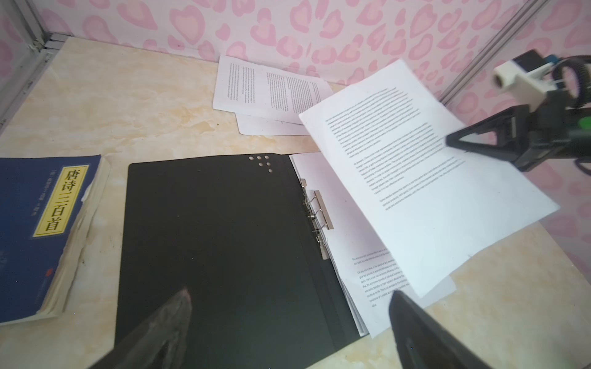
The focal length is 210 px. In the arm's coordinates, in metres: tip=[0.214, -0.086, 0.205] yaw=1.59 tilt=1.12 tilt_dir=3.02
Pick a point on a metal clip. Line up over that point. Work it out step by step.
Metal clip: at (324, 210)
Spot straight below the gripper: (240, 329)
Offset right in the picture ≈ 0.116 m
Offset up in the picture ≈ 0.155 m
Picture right, in the arm's axes = (cos(yaw), sin(yaw)) = (cos(1.59), sin(1.59)) = (-0.019, 1.000)
Picture up, in the arm's axes = (-sin(yaw), cos(yaw)) = (-1.000, -0.019)
Move = offset right × picture right + offset up × picture up = 0.116 × (-0.019, 1.000) + 0.155 × (-1.000, -0.019) = (-0.157, 0.113) m
Goal = tip + move = (0.214, -0.086) + (-0.157, 0.113) = (0.057, 0.027) m
Distance to move = √((-0.157)² + 0.113²) = 0.193 m
Lined up to begin with (within 0.02 m)? 0.193 ≥ 0.02, so no
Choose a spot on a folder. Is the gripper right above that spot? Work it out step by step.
Folder: at (208, 239)
Spot straight below the gripper: (240, 329)
Offset right in the picture ≈ -0.057 m
Offset up in the picture ≈ 0.099 m
Picture right, in the arm's axes = (cos(yaw), sin(yaw)) = (cos(1.59), sin(1.59)) = (-0.019, 1.000)
Picture up, in the arm's axes = (-sin(yaw), cos(yaw)) = (-1.000, -0.019)
Move = offset right × picture right + offset up × picture up = -0.057 × (-0.019, 1.000) + 0.099 × (-1.000, -0.019) = (-0.098, -0.059) m
Goal = tip + move = (0.214, -0.086) + (-0.098, -0.059) = (0.116, -0.145) m
Distance to move = √((-0.098)² + (-0.059)²) = 0.114 m
Lined up (within 0.02 m)? 0.114 ≥ 0.02, so no
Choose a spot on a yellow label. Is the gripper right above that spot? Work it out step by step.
Yellow label: at (48, 230)
Spot straight below the gripper: (240, 329)
Offset right in the picture ≈ -0.225 m
Offset up in the picture ≈ 0.086 m
Picture right, in the arm's axes = (cos(yaw), sin(yaw)) = (cos(1.59), sin(1.59)) = (-0.019, 1.000)
Picture up, in the arm's axes = (-sin(yaw), cos(yaw)) = (-1.000, -0.019)
Move = offset right × picture right + offset up × picture up = -0.225 × (-0.019, 1.000) + 0.086 × (-1.000, -0.019) = (-0.082, -0.227) m
Goal = tip + move = (0.214, -0.086) + (-0.082, -0.227) = (0.132, -0.313) m
Distance to move = √((-0.082)² + (-0.227)²) = 0.241 m
Lined up (within 0.02 m)? 0.241 ≥ 0.02, so no
